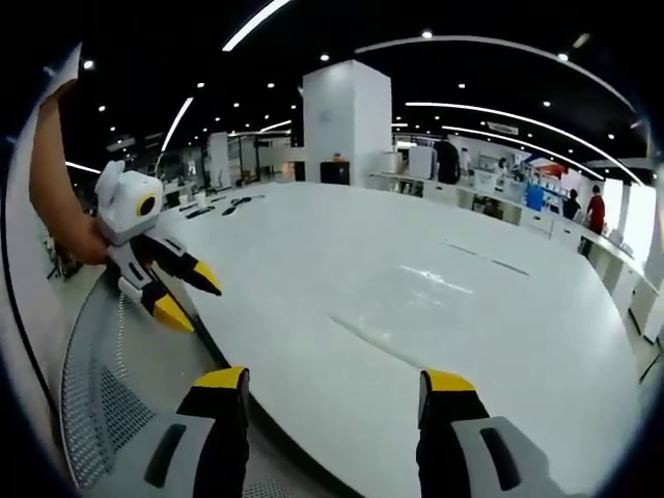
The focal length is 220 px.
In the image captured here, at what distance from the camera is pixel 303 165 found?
3.415 metres

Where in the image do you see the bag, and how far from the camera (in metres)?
(410, 305), 0.329 metres

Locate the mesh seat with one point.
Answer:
(113, 384)

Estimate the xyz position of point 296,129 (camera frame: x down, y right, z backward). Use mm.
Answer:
(-2444, -647, -3297)

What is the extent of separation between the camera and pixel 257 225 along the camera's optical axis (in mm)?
693

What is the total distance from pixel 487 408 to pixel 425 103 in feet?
17.737

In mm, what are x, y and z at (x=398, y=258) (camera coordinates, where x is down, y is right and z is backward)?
(-18, 147, -473)

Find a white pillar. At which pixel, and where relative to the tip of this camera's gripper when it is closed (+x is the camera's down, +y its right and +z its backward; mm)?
[348, 119], offset (-2028, 194, -2328)

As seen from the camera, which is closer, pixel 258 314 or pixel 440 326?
pixel 440 326

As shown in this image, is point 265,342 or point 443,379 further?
point 265,342

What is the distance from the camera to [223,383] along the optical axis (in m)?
0.077

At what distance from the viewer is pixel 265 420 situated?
178mm

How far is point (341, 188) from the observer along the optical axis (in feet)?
4.446

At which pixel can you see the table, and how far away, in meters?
(310, 259), 0.469 meters

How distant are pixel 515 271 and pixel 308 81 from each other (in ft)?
12.831

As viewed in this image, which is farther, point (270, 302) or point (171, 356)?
point (270, 302)

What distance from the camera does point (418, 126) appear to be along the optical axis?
199.57 inches

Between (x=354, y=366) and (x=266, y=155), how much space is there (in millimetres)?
6575

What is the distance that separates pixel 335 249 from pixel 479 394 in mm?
417

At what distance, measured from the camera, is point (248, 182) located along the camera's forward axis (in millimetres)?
5638

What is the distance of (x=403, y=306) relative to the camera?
327 mm
